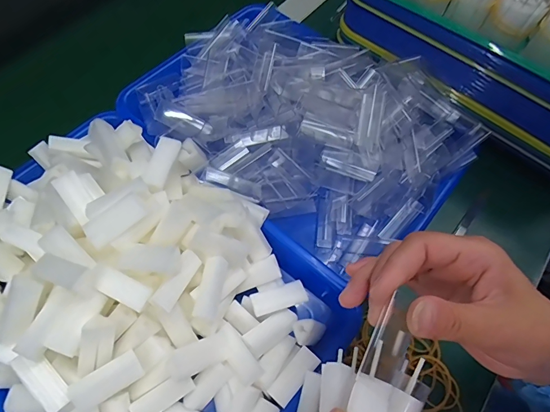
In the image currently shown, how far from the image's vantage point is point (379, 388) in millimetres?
191

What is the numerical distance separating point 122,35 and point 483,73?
6.826 ft

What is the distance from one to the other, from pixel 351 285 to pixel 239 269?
99 millimetres

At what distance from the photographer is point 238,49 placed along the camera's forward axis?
434mm

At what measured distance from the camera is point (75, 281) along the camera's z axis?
0.812 feet

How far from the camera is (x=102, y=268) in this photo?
0.883ft

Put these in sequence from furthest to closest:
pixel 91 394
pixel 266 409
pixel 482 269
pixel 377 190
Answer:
pixel 377 190
pixel 266 409
pixel 91 394
pixel 482 269

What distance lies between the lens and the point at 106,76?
204.8 cm

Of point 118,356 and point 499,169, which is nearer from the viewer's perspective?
point 118,356

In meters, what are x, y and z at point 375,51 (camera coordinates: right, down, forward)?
(0.115, -0.177, 0.440)

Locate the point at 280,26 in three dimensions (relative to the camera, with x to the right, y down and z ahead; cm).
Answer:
(0.7, -22.5, 48.2)

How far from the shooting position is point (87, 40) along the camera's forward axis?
1977 millimetres

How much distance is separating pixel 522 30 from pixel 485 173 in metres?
0.159

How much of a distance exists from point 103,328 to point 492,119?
416 mm

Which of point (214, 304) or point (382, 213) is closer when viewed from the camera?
point (214, 304)

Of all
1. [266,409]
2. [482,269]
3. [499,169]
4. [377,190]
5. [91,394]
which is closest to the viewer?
[482,269]

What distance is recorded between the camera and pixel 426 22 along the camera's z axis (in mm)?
381

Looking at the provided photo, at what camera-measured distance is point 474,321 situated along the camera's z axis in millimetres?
200

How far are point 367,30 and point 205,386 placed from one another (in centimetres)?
39.6

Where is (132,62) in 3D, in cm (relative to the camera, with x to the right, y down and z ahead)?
(-78.5, -78.5, 209.4)

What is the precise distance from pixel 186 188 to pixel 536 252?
375 millimetres

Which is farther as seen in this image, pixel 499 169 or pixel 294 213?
pixel 499 169

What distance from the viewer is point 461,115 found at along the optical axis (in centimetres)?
42.2
